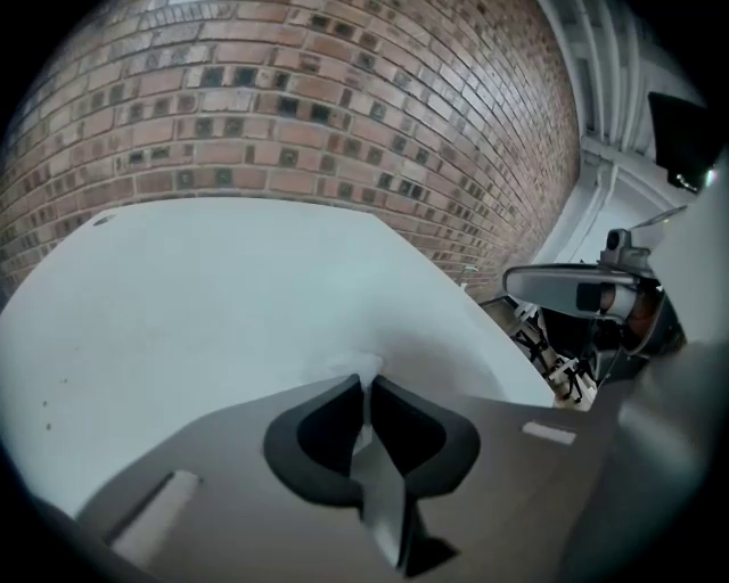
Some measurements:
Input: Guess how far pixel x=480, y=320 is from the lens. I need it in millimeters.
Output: I'd say 224 mm.
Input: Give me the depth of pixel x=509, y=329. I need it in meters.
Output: About 1.782 m from the camera.
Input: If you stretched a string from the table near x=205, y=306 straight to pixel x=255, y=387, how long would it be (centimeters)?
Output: The distance is about 8.4 cm.
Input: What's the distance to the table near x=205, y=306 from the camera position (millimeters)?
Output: The table near x=205, y=306 sits about 113 mm away.
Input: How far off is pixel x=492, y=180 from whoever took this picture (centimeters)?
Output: Roughly 63.5 cm.
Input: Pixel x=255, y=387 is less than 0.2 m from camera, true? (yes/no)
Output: yes
